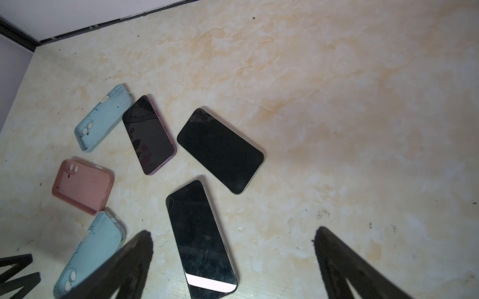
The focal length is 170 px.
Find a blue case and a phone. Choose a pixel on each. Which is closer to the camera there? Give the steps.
Blue case: at (93, 128), depth ≈ 37.4 cm
Phone: at (212, 279), depth ≈ 22.6 cm
Depths: 22.6 < 37.4
Answer: phone
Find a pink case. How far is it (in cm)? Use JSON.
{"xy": [83, 183], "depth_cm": 34.2}
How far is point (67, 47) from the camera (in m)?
0.503
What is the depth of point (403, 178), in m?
0.198
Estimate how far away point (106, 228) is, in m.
0.300
